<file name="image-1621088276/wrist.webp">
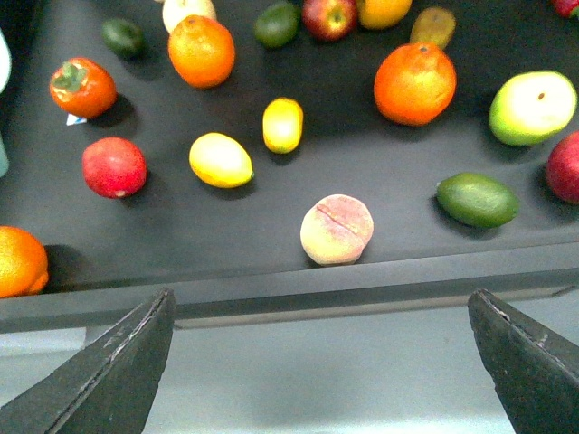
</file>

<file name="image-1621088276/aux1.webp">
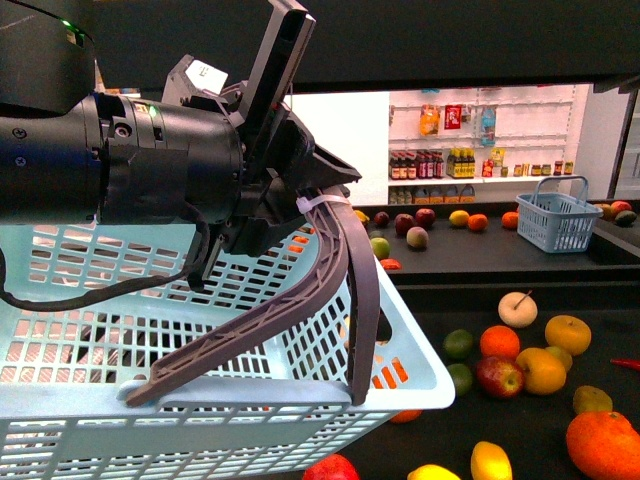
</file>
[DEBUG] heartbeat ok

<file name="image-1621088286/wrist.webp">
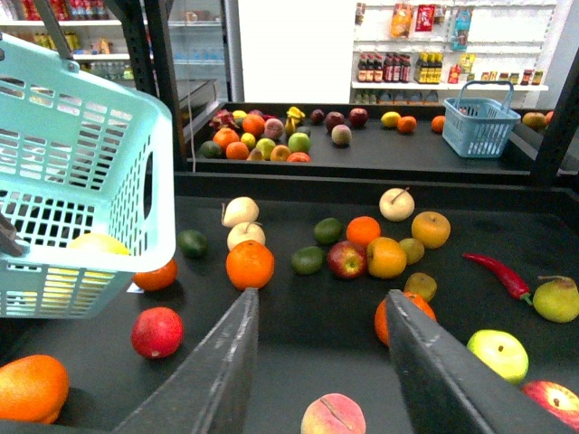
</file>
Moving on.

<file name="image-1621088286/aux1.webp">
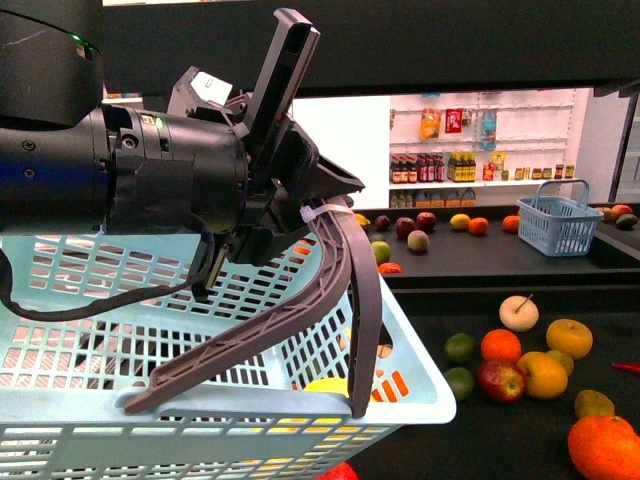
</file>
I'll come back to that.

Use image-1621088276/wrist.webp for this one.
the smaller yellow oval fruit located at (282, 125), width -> Approx. 0.055 metres.
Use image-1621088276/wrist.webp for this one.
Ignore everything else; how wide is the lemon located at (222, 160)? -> Approx. 0.083 metres.
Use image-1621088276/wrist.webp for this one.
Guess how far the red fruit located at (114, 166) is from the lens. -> Approx. 0.461 metres.
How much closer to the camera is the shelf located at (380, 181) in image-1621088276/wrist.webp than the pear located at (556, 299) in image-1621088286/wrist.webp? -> 0.160 metres.
